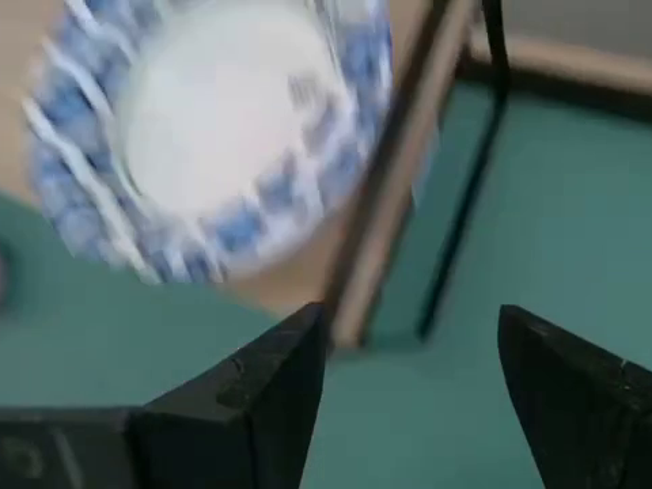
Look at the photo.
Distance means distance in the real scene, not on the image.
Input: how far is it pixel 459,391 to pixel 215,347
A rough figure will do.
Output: Between pixel 459,391 and pixel 215,347, the distance is 212 mm.
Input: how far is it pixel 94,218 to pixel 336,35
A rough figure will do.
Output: Between pixel 94,218 and pixel 336,35, the distance is 132 mm.
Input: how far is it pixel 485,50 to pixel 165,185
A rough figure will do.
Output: Between pixel 485,50 and pixel 165,185, the distance is 262 mm.
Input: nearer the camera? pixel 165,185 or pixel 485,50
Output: In the depth comparison of pixel 165,185 and pixel 485,50, the closer one is pixel 165,185.
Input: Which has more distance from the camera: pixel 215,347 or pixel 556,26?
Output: When pixel 556,26 and pixel 215,347 are compared by camera distance, the farther is pixel 215,347.
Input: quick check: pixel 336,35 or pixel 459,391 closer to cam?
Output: Depth-wise, of pixel 336,35 and pixel 459,391, the nearer is pixel 336,35.
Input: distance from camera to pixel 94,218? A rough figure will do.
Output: From the viewpoint of this photo, pixel 94,218 is 205 mm away.
